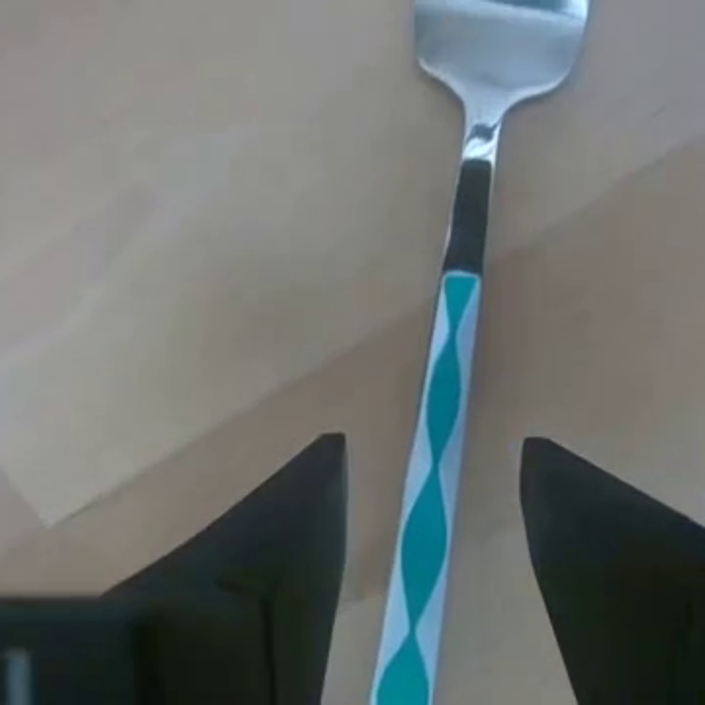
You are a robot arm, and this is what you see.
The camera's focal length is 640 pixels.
Please tell me the depth of the utensil at <494, 46> as seen from the camera. Use cm. Tell me briefly.
=> Close to 10.8 cm.
How far vertically does the teal-patterned handle at <429, 570> sit from the gripper's forward line, in the gripper's own frame? Use cm. Answer in a sentence.
=> Nudge it 3.0 cm down.
Along the tool's pointing axis, how far past the tip is the teal-patterned handle at <429, 570>? Use cm. Answer in a sentence.
=> The teal-patterned handle at <429, 570> is 0.8 cm ahead.
Find the left/right offset of the utensil at <494, 46> relative to the tips of the gripper. Use cm. Tell me briefly.
=> 0.8 cm to the right, roughly.
